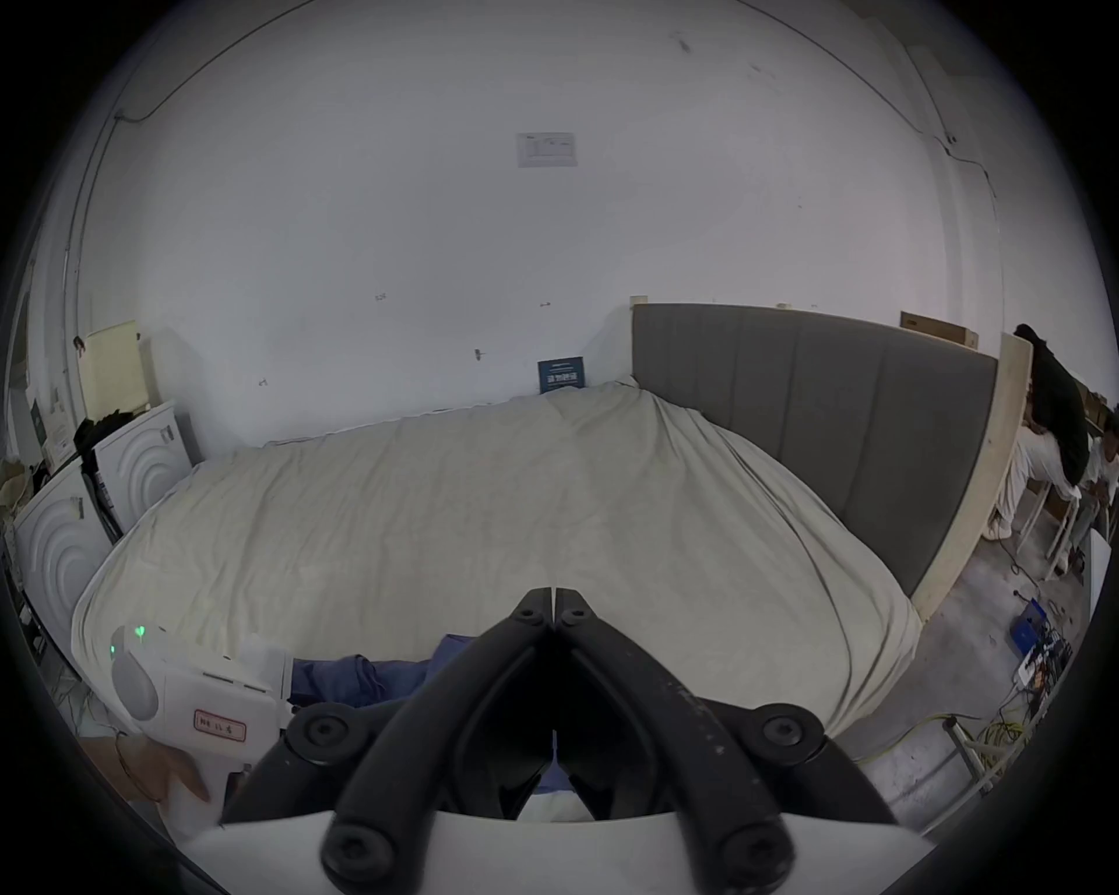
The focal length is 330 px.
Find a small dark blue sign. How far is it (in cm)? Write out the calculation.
Pixel: (565, 371)
Endpoints: (539, 377), (583, 372)
Apparent size = sqrt((583 - 539)^2 + (377 - 372)^2) = 44 px
Physical size ≈ 17.5 cm
Depth = focal length * physical size / apparent size = 330 * 17.5 / 44 = 131.2 cm
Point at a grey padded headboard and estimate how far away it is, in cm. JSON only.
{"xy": [833, 399], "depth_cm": 36.2}
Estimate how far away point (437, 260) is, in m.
1.009
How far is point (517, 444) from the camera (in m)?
0.773
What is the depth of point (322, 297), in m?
0.958
